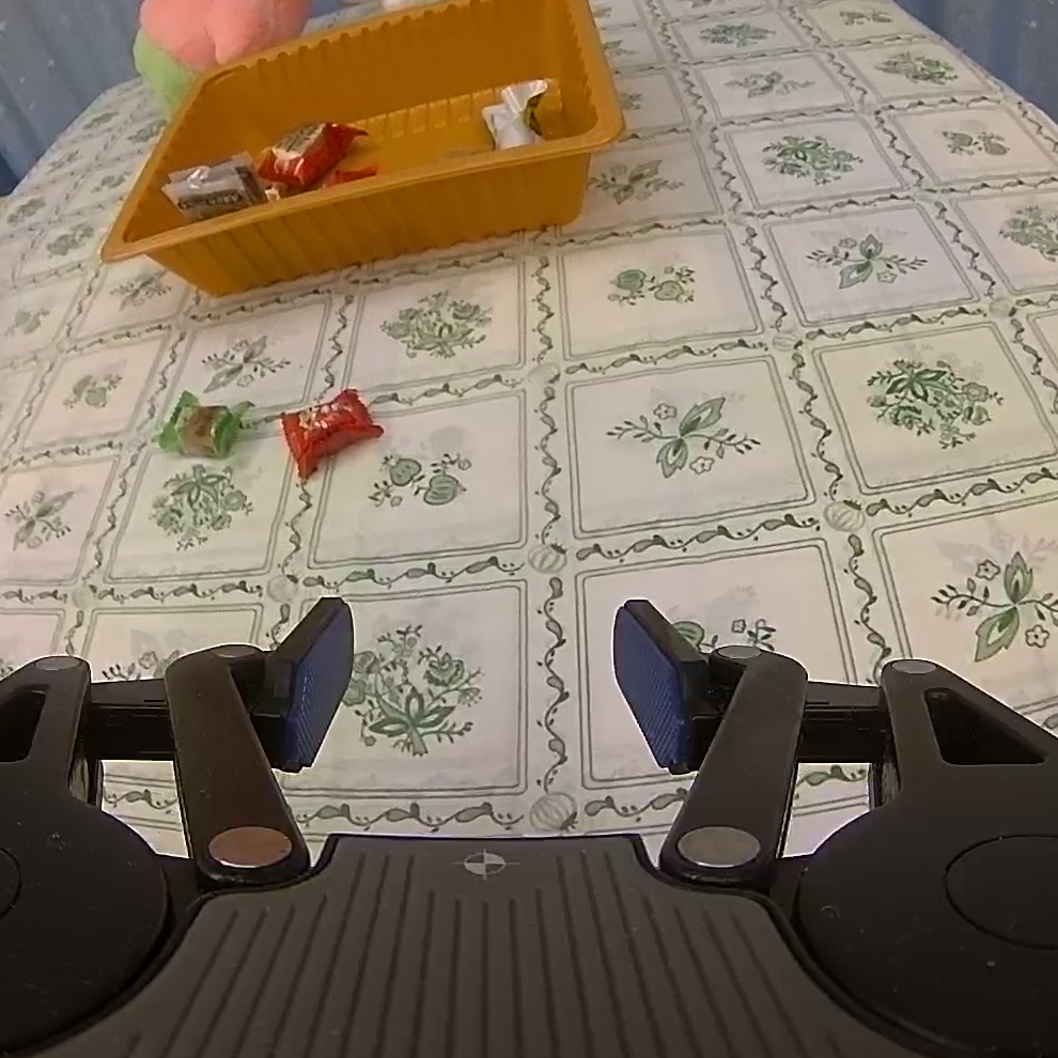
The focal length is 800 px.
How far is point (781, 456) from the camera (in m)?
0.27
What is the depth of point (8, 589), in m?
0.33
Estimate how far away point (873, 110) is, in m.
0.40
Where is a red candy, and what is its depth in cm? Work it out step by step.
Position in the image: (339, 421)
Edges: (289, 448), (365, 406)
Size in the image = √((365 - 289)² + (448 - 406)²) = 87 px
Real size ≈ 3.6 cm
Depth = focal length × real size / size in the image = 800 × 3.6 / 87 = 33.1 cm
